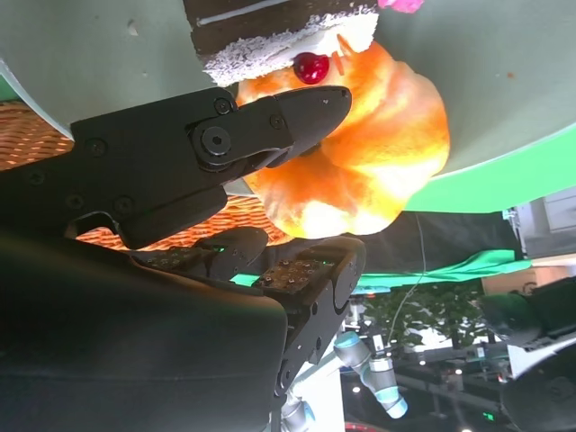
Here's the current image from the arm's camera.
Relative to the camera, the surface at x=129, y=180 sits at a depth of 7 cm.
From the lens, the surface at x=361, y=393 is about 522 cm away.
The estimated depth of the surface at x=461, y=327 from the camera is 420 cm.
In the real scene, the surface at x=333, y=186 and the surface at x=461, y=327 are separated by 473 cm, point to point.
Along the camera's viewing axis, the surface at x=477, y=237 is 104 cm out.
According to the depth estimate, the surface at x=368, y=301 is 443 cm from the camera.
